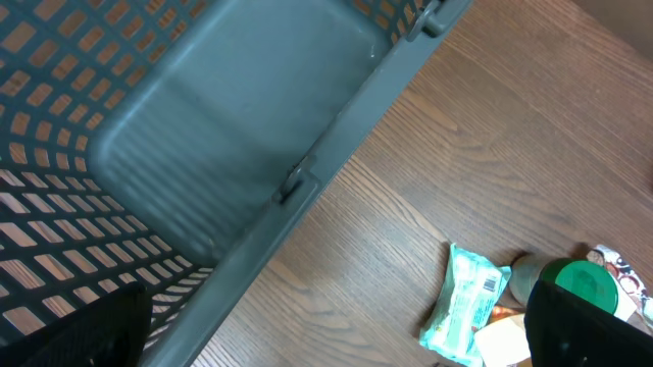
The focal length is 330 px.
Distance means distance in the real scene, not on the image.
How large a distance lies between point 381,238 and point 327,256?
7.1cm

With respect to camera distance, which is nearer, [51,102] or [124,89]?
[51,102]

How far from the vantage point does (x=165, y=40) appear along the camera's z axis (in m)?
0.383

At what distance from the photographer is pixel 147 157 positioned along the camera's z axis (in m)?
0.393

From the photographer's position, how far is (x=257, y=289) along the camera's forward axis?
0.403 m

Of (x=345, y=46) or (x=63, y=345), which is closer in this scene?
(x=63, y=345)

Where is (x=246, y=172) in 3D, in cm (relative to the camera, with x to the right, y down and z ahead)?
(-9.7, -1.4, 39.5)

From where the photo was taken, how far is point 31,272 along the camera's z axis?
22.7 cm

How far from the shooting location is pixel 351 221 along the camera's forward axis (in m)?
0.416

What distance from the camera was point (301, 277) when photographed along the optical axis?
0.406 m

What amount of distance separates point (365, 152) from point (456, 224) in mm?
147

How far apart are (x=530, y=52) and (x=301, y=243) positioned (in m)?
0.403

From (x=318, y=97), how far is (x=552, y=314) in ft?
1.184

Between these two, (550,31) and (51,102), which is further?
(550,31)

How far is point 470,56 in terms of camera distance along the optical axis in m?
0.448

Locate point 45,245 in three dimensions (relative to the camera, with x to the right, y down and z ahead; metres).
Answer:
(-0.207, 0.044, 0.240)

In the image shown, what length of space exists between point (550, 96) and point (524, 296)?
267mm

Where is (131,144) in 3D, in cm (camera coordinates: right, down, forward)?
(-23.6, -4.9, 39.4)

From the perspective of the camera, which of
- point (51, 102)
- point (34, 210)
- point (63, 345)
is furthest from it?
point (51, 102)

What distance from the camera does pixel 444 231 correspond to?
417mm

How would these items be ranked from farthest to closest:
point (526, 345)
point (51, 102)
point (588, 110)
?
point (588, 110) > point (526, 345) > point (51, 102)

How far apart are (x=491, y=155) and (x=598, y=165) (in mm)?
144

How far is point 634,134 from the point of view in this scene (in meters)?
0.439
